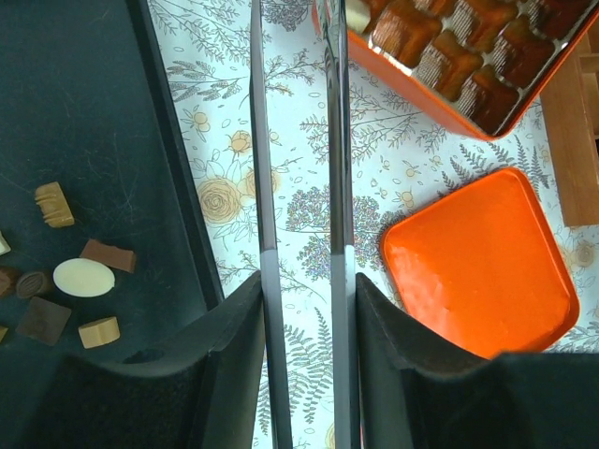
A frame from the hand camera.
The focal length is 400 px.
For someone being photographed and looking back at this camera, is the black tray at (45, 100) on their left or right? Right.
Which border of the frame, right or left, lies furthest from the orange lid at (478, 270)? Left.
